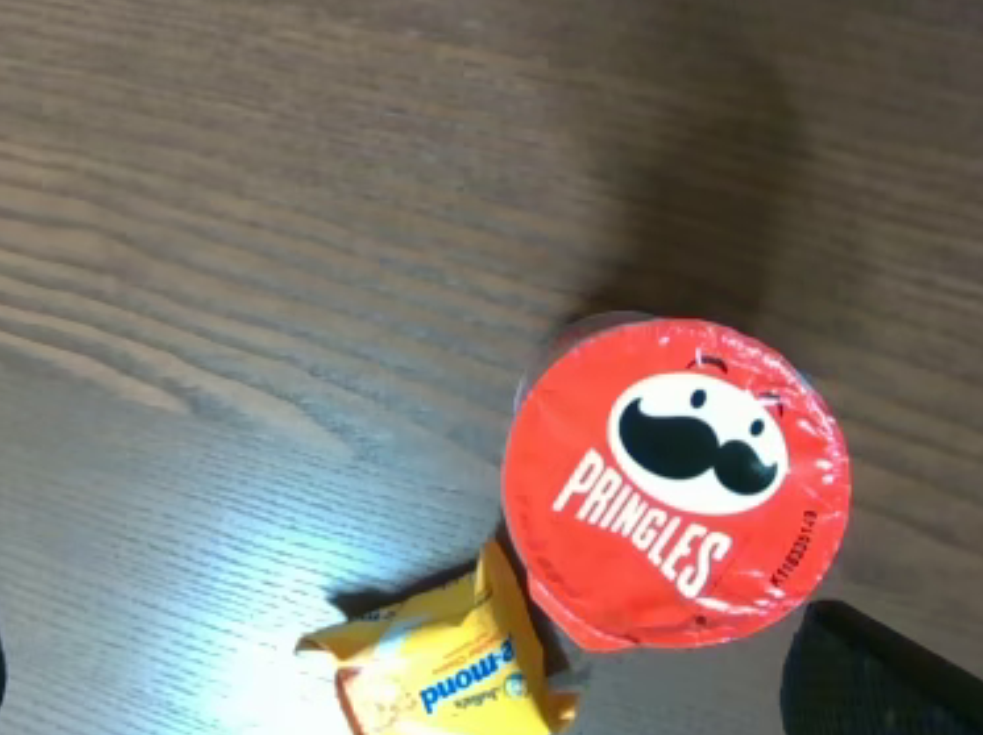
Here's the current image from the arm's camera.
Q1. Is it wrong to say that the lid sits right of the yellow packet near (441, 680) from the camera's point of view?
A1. No.

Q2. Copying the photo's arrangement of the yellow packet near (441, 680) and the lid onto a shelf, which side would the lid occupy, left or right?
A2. Right.

